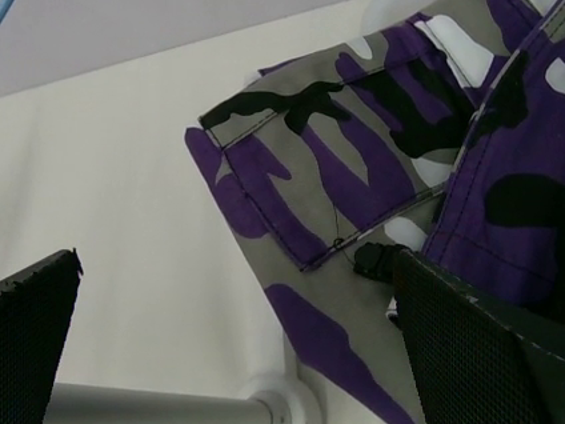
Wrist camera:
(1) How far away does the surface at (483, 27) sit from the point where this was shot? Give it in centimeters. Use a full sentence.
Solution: The estimated depth of the surface at (483, 27) from the camera is 30.3 centimetres.
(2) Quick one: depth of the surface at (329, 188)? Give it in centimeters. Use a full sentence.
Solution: The camera sees the surface at (329, 188) at a depth of 25.0 centimetres.
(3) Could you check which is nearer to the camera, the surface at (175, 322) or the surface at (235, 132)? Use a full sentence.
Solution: Between the surface at (175, 322) and the surface at (235, 132), the one closer to the camera is the surface at (235, 132).
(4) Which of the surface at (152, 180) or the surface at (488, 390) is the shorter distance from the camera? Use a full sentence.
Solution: Comparing how far the surface at (152, 180) and the surface at (488, 390) are from the camera, the nearer is the surface at (488, 390).
